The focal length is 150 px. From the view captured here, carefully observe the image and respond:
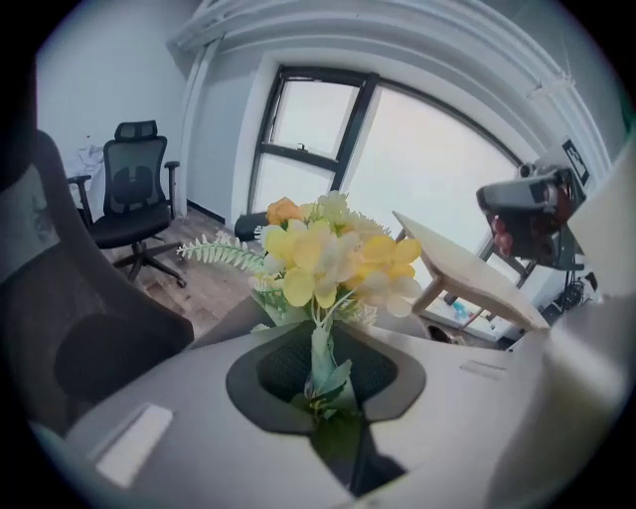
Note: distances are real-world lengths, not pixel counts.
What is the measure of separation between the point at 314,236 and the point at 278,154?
159.1cm

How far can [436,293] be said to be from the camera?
41.9cm

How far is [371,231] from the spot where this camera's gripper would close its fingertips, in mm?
75

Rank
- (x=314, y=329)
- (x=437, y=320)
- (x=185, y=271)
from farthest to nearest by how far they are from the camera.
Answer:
(x=437, y=320)
(x=185, y=271)
(x=314, y=329)

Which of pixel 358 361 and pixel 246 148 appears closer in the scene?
pixel 358 361

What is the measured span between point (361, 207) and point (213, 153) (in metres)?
1.617

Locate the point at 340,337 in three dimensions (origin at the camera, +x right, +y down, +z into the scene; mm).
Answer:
(13, 57, 89)

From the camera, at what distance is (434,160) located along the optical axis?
0.985 m

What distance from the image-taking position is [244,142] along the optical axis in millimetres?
1134

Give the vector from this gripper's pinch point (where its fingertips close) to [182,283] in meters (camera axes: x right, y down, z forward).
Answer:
(-0.907, 0.168, 0.652)

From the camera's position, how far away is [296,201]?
58.87 inches

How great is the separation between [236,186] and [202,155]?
0.642 metres

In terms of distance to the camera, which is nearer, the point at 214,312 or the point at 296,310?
the point at 296,310

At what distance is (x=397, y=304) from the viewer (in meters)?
0.096

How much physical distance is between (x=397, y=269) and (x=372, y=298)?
2.7 cm

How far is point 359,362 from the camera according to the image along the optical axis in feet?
0.244

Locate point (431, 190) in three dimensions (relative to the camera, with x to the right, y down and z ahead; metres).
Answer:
(0.983, -0.527, 1.096)

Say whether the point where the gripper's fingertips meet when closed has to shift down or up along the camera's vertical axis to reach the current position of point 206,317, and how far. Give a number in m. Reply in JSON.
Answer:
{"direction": "down", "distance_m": 0.335}

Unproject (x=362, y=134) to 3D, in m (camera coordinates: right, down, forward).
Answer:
(0.357, -0.987, 1.073)

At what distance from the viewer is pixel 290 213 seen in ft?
0.389

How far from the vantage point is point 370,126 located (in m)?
1.039

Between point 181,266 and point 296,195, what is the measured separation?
1208 millimetres

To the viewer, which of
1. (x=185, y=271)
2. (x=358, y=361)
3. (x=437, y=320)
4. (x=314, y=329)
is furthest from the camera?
(x=437, y=320)

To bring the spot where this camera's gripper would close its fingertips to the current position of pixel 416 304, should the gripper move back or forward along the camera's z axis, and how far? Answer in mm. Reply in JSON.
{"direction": "forward", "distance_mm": 361}

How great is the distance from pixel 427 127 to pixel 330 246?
1.575m

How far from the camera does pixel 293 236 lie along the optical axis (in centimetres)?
10.0
